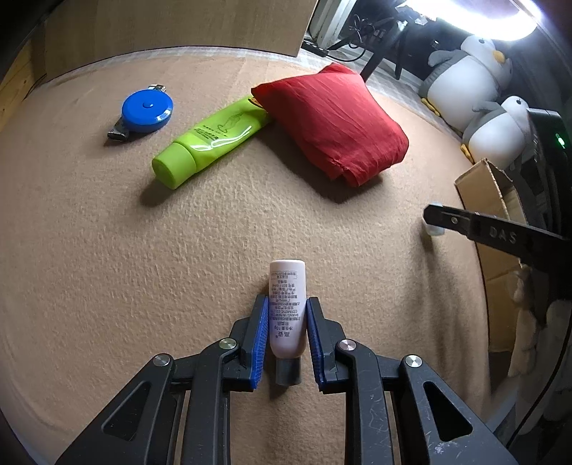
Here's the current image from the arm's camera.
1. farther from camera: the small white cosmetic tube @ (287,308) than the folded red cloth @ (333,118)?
No
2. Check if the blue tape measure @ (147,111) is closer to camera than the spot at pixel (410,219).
Yes
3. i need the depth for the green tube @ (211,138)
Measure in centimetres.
13.6 centimetres
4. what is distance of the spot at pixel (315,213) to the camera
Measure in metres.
0.159 metres
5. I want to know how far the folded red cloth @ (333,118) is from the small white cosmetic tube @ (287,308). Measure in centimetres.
14.0 centimetres
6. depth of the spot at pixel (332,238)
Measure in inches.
6.1 inches
